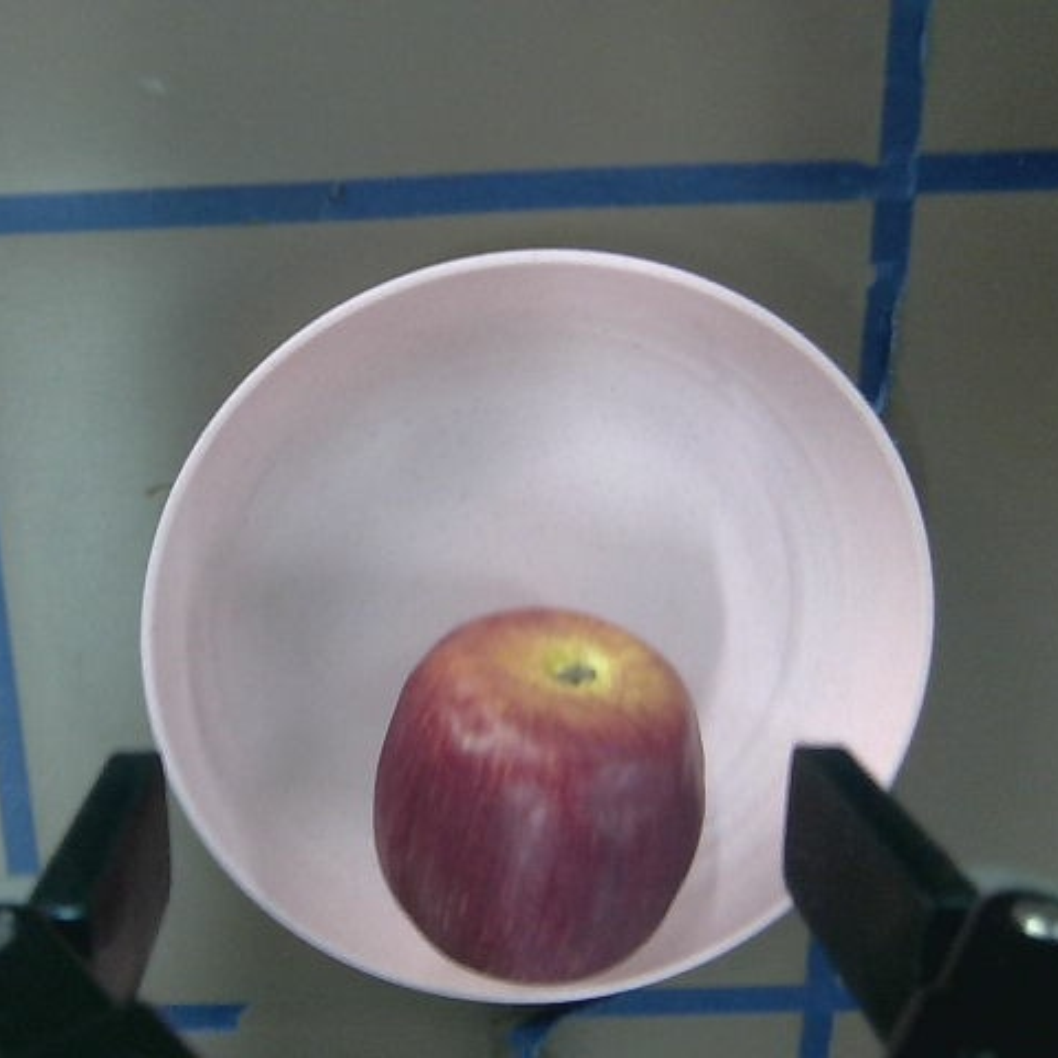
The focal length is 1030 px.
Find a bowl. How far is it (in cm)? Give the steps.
Pixel: (589, 430)
Edges: (291, 928), (774, 315)
Apparent size = √((774 - 291)² + (928 - 315)²) = 780 px
Real size ≈ 19.5 cm
Distance from the camera = focal length · real size / apparent size = 1030 · 19.5 / 780 = 25.8 cm
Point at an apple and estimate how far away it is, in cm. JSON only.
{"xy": [541, 770], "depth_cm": 20.9}
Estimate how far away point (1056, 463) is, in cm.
26.9
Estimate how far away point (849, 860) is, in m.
0.12
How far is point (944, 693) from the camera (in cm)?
28.8
